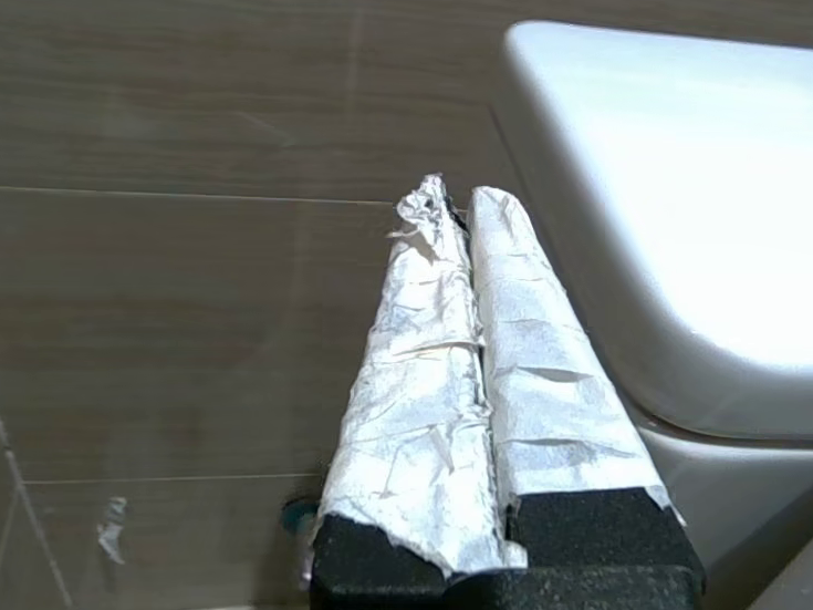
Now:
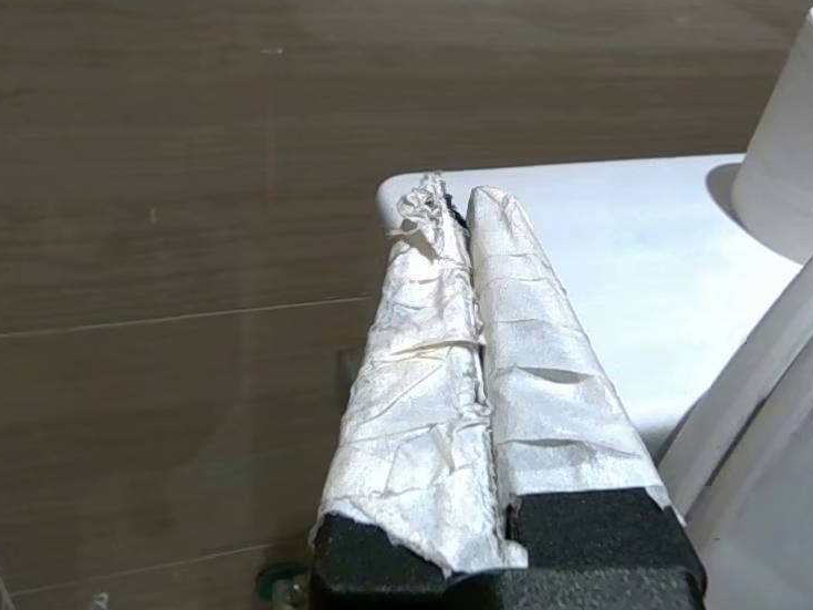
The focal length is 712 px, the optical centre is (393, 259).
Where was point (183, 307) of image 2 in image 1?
[238, 185]
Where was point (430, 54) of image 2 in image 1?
out of view
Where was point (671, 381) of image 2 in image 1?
out of view
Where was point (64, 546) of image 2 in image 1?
[85, 440]
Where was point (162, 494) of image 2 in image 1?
[194, 400]
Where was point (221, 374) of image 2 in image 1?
[273, 274]
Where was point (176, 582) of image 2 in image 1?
[200, 498]
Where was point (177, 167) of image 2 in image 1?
[250, 3]
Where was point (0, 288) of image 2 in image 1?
[31, 128]
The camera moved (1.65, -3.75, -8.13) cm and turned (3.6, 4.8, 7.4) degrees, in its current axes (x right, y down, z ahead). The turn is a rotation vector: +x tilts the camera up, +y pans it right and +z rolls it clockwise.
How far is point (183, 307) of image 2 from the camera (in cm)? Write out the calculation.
Same point in image 1: (238, 185)
Lens distortion: small
Without the rotation = (238, 185) rotated by (-3.6, -4.8, -7.4) degrees = (169, 254)
Parallax in y = 254 − 307 = -53 px
Pixels from centre = 254 − 259 = -5 px
Depth = (focal length × move down − pixels from centre × move ahead) / parallax = (712 × (-3.75) − (-5) × (-8.13)) / (-53) = (-2670 − 40.65) / (-53) = -2710.65 / (-53) = 51.1 cm
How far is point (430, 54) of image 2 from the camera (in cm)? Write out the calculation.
Same point in image 1: out of view, so can't triangulate
Depth by eye ≈ 44.3 cm
